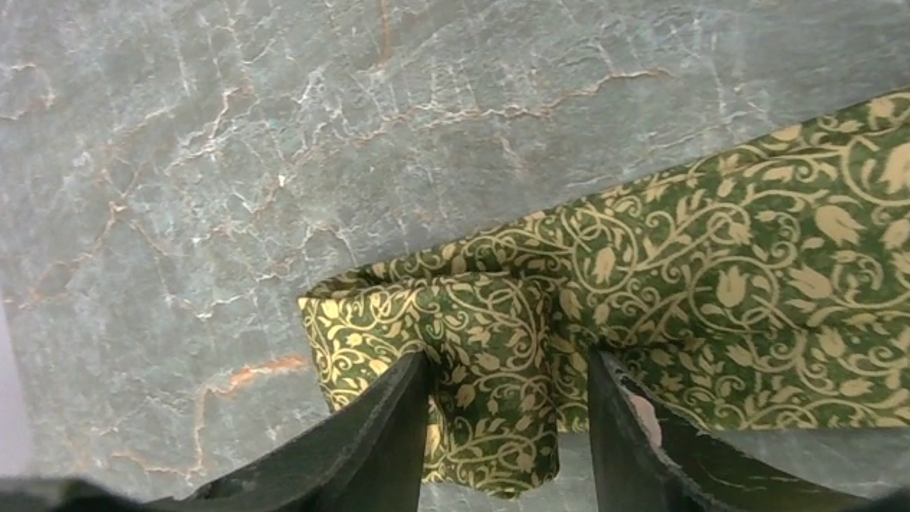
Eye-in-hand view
- From the jaws, how far left or right is the olive-green vine-patterned fabric necktie? Round it.
- right: 6 cm
